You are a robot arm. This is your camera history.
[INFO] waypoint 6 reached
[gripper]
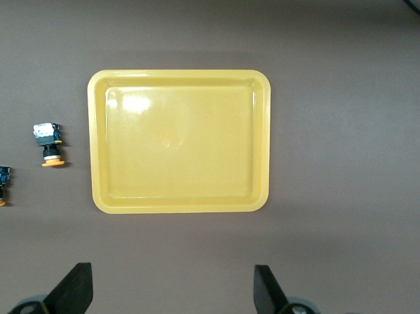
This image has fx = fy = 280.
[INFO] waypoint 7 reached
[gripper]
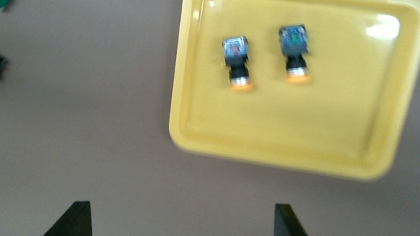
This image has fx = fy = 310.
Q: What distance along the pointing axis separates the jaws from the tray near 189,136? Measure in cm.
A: 32.5 cm
